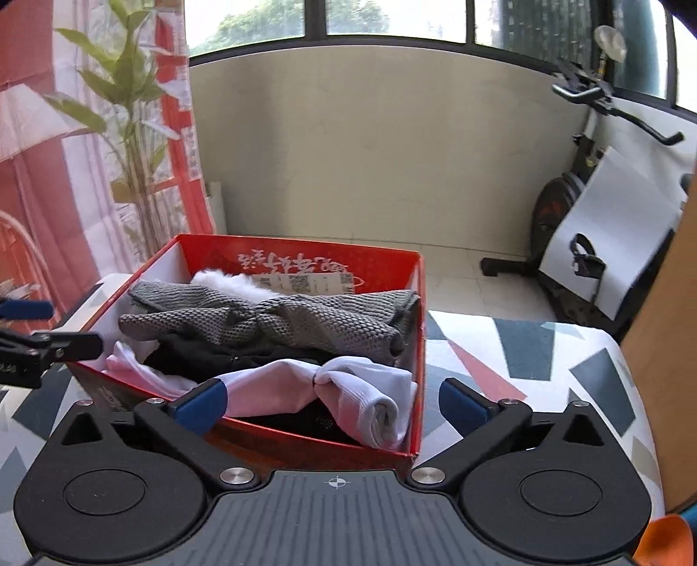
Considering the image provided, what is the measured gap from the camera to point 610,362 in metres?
0.352

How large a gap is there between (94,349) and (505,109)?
5.316 ft

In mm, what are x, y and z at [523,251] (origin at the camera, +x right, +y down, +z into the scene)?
(1033, -284, 1539)

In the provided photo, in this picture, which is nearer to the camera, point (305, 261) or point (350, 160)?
point (305, 261)

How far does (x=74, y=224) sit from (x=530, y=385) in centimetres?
78.3

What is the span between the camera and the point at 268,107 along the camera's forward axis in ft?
4.330

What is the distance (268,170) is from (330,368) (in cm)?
153.8

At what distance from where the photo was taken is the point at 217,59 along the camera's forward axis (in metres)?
1.230

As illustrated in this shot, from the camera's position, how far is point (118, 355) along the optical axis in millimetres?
244

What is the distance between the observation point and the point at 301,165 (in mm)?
1493

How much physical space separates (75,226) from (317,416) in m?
0.575

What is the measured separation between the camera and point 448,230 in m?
1.572

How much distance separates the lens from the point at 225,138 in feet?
4.726

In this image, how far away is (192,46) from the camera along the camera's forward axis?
4.037 feet

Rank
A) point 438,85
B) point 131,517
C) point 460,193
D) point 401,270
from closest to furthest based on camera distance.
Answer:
point 131,517 → point 401,270 → point 438,85 → point 460,193

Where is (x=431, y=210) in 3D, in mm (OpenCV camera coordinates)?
(485, -469, 1524)

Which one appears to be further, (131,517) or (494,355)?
(494,355)

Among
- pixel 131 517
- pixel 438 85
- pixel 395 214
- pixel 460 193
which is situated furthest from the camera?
pixel 395 214

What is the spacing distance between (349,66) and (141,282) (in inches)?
53.49

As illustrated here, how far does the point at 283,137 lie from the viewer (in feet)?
4.634

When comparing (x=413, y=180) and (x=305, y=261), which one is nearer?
(x=305, y=261)

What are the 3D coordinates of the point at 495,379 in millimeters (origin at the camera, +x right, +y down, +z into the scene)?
(198, 93, 356)

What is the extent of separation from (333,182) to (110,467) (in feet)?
5.271
